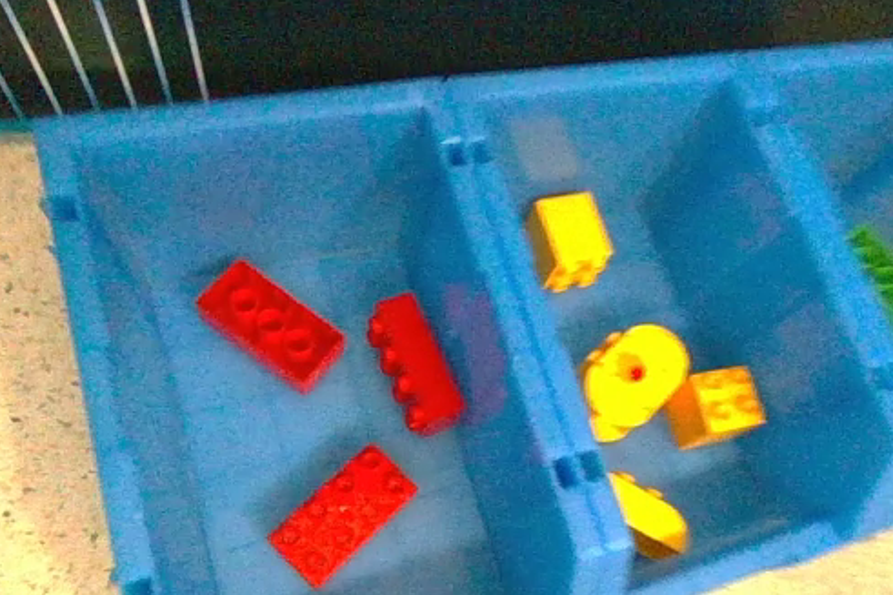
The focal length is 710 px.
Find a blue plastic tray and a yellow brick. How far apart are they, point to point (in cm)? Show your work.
Blue plastic tray: pixel (730, 168), depth ≈ 35.5 cm
Yellow brick: pixel (564, 224), depth ≈ 38.2 cm
Gap across the image ≈ 8.4 cm
Depth gap = 38.2 - 35.5 = 2.7 cm
Distance = √(gap across the image² + depth gap²) = √(8.4² + 2.7²) = 8.8 cm
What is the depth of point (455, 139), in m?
0.28
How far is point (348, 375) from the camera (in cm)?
35.8
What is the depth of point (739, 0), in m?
0.41
